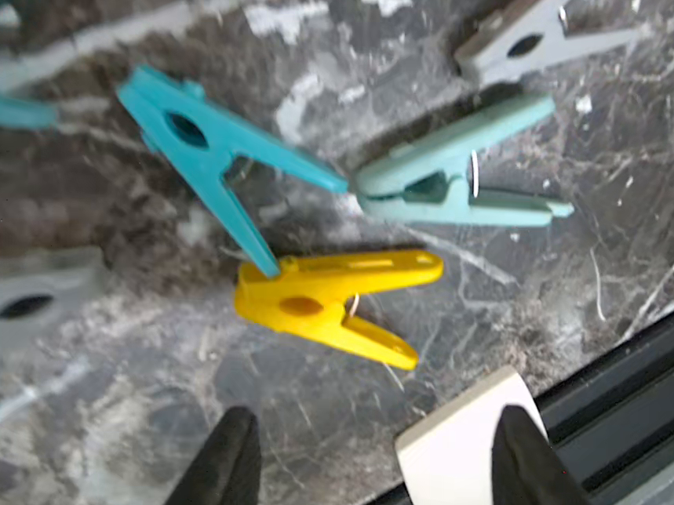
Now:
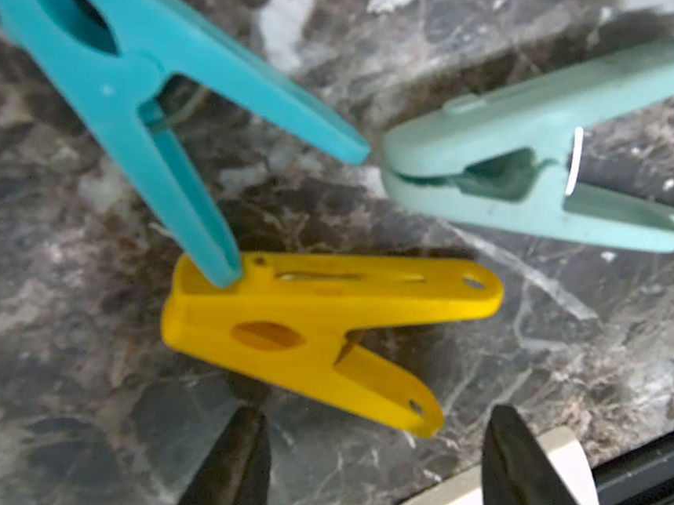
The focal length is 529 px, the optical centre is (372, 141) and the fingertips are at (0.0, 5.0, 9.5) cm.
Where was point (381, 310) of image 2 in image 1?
[368, 283]
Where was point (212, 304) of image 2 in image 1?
[265, 288]
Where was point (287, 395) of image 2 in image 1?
[316, 349]
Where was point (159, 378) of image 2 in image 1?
[229, 352]
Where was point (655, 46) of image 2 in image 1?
[511, 100]
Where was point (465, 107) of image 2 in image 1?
[402, 151]
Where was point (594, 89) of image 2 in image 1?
[475, 130]
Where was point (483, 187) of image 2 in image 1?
[419, 197]
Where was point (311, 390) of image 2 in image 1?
[332, 341]
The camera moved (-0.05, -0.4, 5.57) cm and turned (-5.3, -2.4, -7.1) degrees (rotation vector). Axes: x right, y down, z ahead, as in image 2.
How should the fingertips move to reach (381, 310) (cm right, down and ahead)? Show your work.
Same point in image 1: (368, 283)
Lens distortion: small
With the camera's turn undone = (368, 283) rotated by (5.3, 2.4, 7.1) degrees = (376, 232)
Parallax in y = 232 − 310 = -78 px
Pixels from centre = 232 − 141 = 91 px
Depth = (focal length × move down − pixels from centre × move ahead) / parallax = (529 × (-0.4) − 91 × 5.57) / (-78) = (-211.6 − 506.87) / (-78) = -718.47 / (-78) = 9.2 cm
Right of the camera ≈ 0.2 cm
Down from the camera ≈ 2.8 cm
From the fingertips = (right, down, depth) − fingertips = (0.2, 2.8, 9.2) − (0.0, 5.0, 9.5) = (0.2, -2.2, -0.3) cm
Is that point where the fingertips would close? no
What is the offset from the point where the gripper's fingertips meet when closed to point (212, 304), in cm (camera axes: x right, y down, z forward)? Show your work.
Same point in image 1: (265, 288)
Lens distortion: small
With the camera's turn undone = (265, 288) rotated by (5.3, 2.4, 7.1) degrees = (276, 223)
Parallax in y = 223 − 304 = -81 px
Pixels from centre = 223 − 141 = 82 px
Depth = (focal length × move down − pixels from centre × move ahead) / parallax = (529 × (-0.4) − 82 × 5.57) / (-81) = (-211.6 − 456.74) / (-81) = -668.34 / (-81) = 8.3 cm
Right of the camera = (x − centre x) × depth / focal length = (212 − 372) × 8.3 / 529 = -2.5 cm
Down from the camera = (y − centre y) × depth / focal length = (304 − 141) × 8.3 / 529 = 2.6 cm
From the fingertips = (right, down, depth) − fingertips = (-2.5, 2.6, 8.3) − (0.0, 5.0, 9.5) = (-2.5, -2.4, -1.2) cm
Is that point where the fingertips would close? no
